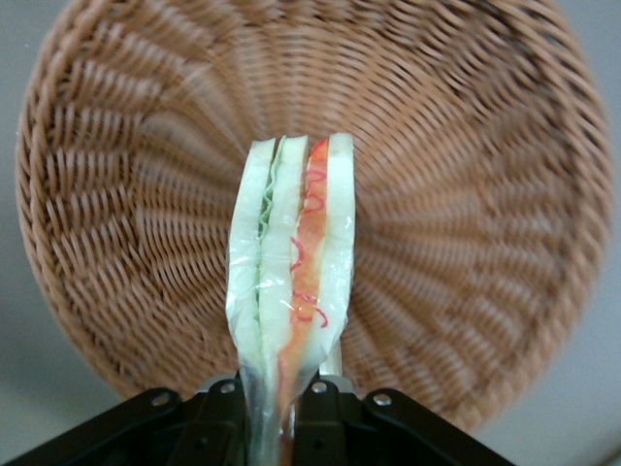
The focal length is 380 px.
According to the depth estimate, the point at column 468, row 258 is 22.4cm from the camera.
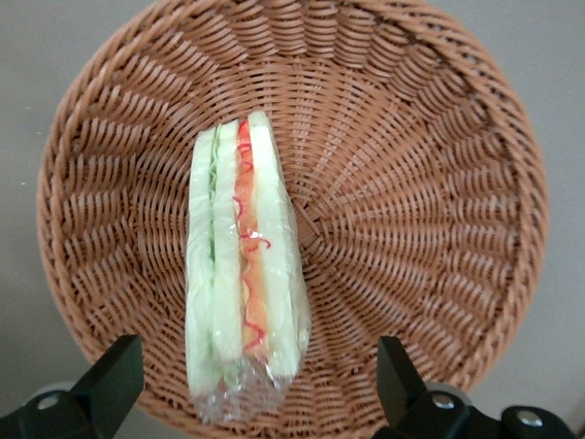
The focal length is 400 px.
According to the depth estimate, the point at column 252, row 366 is 16.9cm from the camera.
